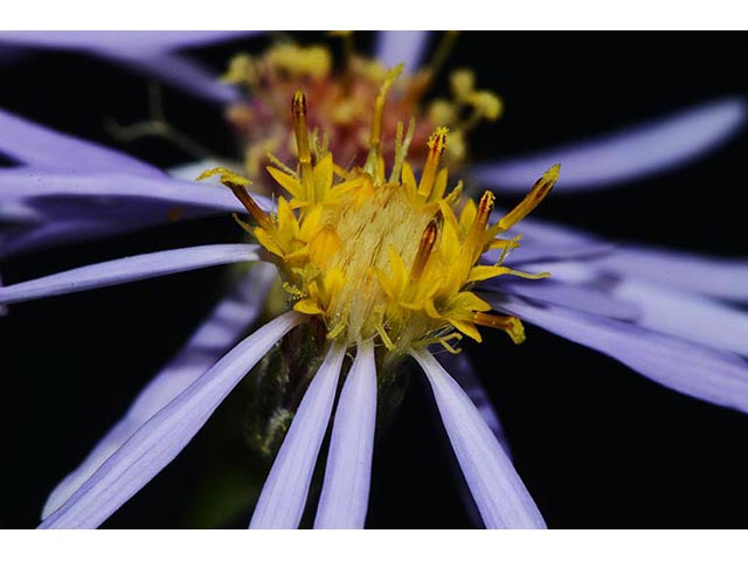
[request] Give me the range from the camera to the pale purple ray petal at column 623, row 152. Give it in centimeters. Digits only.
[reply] 6.4
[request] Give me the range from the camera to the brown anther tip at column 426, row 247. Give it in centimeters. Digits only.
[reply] 4.5
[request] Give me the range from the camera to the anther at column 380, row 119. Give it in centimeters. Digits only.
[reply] 5.1
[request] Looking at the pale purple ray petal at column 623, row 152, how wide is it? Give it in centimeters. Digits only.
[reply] 0.2
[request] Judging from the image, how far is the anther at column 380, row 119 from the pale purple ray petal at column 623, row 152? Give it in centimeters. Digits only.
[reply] 1.6
